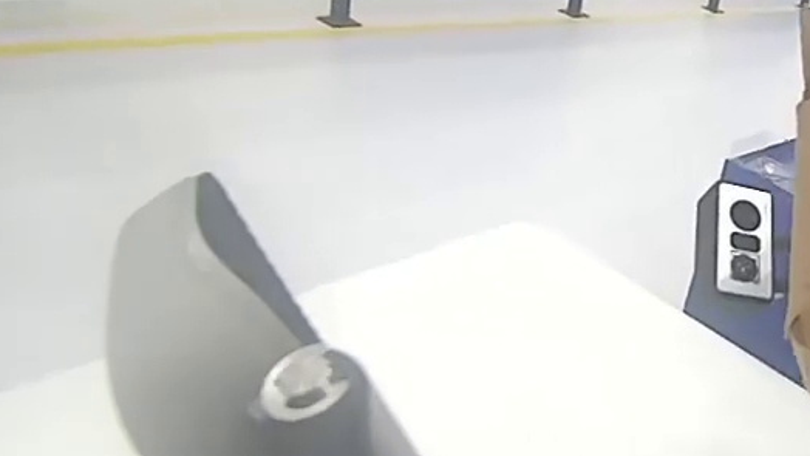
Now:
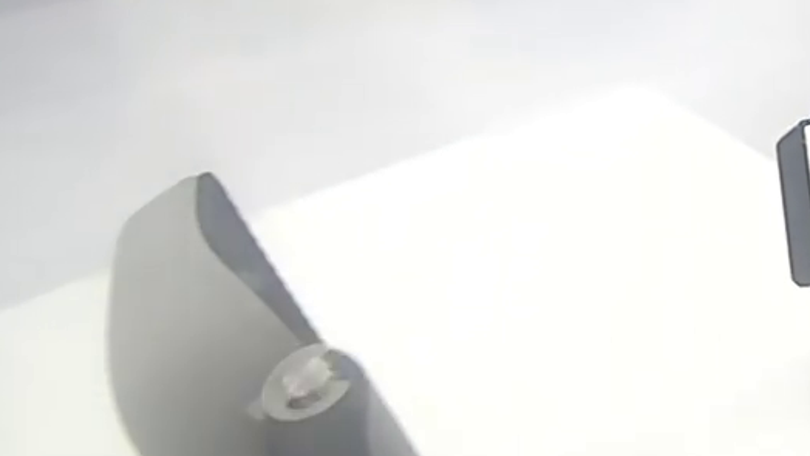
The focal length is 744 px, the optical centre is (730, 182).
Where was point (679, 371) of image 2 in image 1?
out of view
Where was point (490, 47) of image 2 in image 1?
[364, 176]
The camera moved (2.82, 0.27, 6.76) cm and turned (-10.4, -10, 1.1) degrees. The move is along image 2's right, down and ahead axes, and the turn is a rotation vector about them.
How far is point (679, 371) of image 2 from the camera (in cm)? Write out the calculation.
In image 1: out of view, so can't triangulate
Depth by eye ~ 56.5 cm
